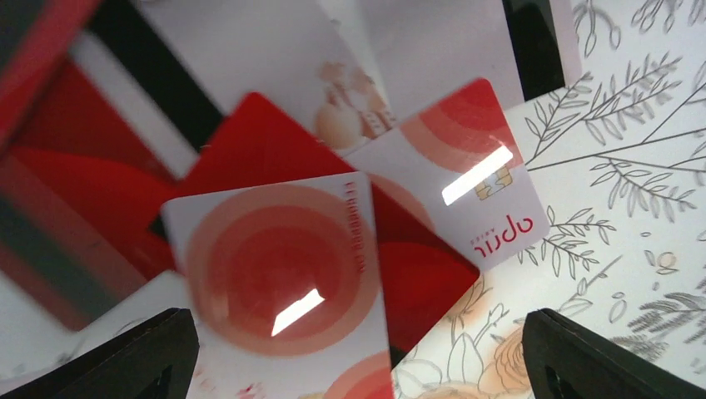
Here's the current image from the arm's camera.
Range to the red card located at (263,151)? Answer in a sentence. Measured from the camera, the red card located at (263,151) is 9.4 centimetres away.
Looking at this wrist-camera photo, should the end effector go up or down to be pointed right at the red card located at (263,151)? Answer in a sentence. To face the red card located at (263,151) head-on, the arm should shift in its camera frame up.
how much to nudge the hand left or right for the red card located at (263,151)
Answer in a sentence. Compared with the fingertips, the red card located at (263,151) sits off to the side by 2.6 centimetres to the left.
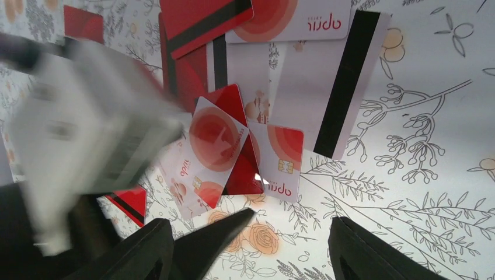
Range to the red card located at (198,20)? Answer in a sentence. Measured from the camera, the red card located at (198,20) is 19.4 centimetres away.
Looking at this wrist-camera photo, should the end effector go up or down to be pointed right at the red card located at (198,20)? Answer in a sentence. To face the red card located at (198,20) head-on, the arm should shift in its camera frame up.
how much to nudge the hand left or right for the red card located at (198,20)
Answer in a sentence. Compared with the fingertips, the red card located at (198,20) sits off to the side by 4.5 centimetres to the left.
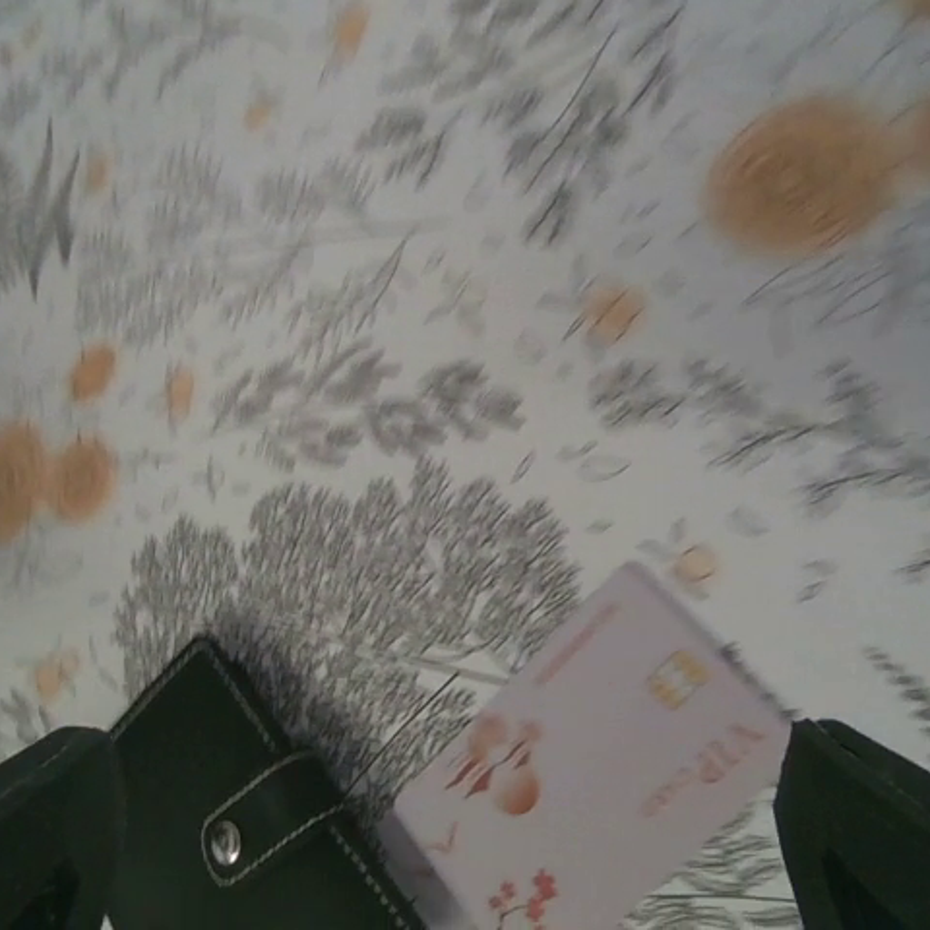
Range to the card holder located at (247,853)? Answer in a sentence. Measured from the camera, the card holder located at (247,853) is 20.6 centimetres away.
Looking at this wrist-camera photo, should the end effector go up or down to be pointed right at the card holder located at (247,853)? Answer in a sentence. To face the card holder located at (247,853) head-on, the arm should shift in its camera frame down.
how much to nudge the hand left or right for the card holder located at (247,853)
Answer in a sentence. Compared with the fingertips, the card holder located at (247,853) sits off to the side by 5.2 centimetres to the left.
